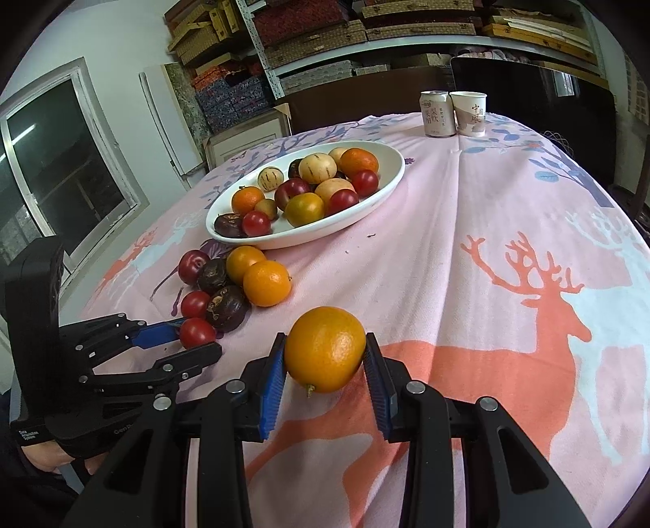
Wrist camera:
How far does the camera sit from the spot at x=144, y=375? Measure in inches. Tell me briefly.
Answer: It's about 4.4 inches away.
How far does the camera sit from the spot at x=395, y=458? Measure in inches. Tell me briefly.
Answer: It's about 3.6 inches away.
How far does the camera sit from the spot at x=235, y=381? Measure in inches. Tell me briefly.
Answer: It's about 3.0 inches away.
How far does the camera sit from the spot at x=294, y=193? Measure in inches. Tell me briefly.
Answer: It's about 10.1 inches away.
How far does the camera sit from the spot at x=389, y=85? Measure in inches. Tell me briefly.
Answer: It's about 35.5 inches away.
How far does the camera sit from the spot at x=206, y=401? Measure in inches. Tell me briefly.
Answer: It's about 2.5 inches away.
Checking: how far is the spot at x=243, y=71 from my camera right now? Measure in inches. Tell me briefly.
Answer: Maybe 47.2 inches.
